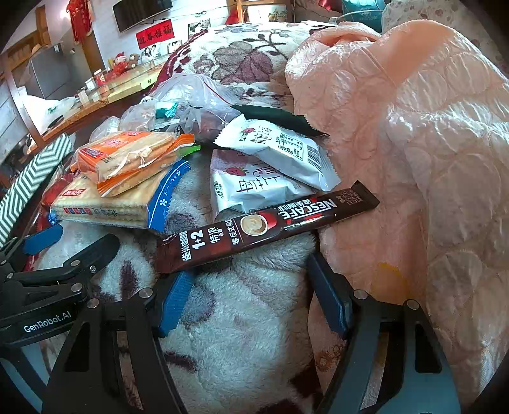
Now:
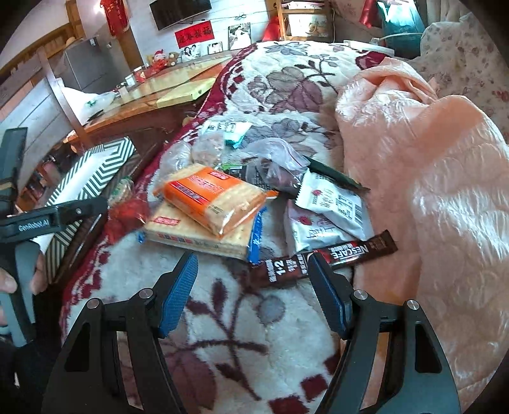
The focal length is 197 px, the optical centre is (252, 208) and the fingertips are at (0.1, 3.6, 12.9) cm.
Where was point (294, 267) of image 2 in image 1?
[219, 236]
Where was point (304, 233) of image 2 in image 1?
[232, 186]
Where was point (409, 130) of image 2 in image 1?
[367, 57]
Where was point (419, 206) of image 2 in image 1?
[400, 124]
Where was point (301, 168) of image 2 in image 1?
[227, 105]
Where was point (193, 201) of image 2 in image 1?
[91, 159]
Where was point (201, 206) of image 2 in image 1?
[95, 160]
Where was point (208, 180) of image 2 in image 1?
[119, 139]
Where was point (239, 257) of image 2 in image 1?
[142, 226]
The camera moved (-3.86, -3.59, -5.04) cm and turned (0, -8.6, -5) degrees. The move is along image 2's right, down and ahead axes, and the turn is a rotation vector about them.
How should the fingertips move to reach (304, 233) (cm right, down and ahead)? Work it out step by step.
In image 1: (232, 186)
Lens distortion: small
With the camera's turn undone = (232, 186) rotated by (0, 8.6, 5) degrees = (264, 186)
Parallax in y = 186 − 233 = -47 px
Pixels from centre = 186 − 208 = -22 px
Depth = (focal length × move down − pixels from centre × move ahead) / parallax = (197 × (-3.59) − (-22) × (-5.04)) / (-47) = (-707.23 − 110.88) / (-47) = -818.11 / (-47) = 17.4 cm
Right of the camera ≈ 4.8 cm
Down from the camera ≈ 2.3 cm
From the fingertips = (right, down, depth) − fingertips = (4.8, 2.3, 17.4) − (0.1, 3.6, 12.9) = (4.7, -1.3, 4.5) cm
Would closing now pinch that exact spot? no
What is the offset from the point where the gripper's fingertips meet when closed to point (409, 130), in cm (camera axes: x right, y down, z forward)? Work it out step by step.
In image 1: (367, 57)
Lens distortion: too large to triangulate
Depth ≈ 13.9 cm
Right of the camera ≈ 16.0 cm
Down from the camera ≈ -7.9 cm
From the fingertips = (right, down, depth) − fingertips = (16.0, -7.9, 13.9) − (0.1, 3.6, 12.9) = (15.9, -11.5, 1.0) cm
Would closing now pinch that exact spot? no
